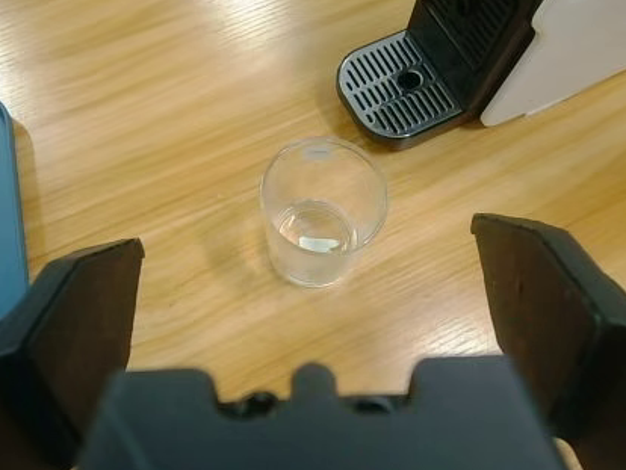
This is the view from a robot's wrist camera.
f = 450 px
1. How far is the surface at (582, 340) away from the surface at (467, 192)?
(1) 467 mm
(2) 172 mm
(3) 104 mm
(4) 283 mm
4
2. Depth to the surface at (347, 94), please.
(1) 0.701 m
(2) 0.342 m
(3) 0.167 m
2
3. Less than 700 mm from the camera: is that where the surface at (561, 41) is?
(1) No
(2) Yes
2
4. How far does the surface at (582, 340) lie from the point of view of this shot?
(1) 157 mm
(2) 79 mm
2
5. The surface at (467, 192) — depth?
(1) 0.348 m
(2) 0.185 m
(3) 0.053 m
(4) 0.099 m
1
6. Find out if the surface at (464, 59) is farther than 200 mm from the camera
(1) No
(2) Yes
2
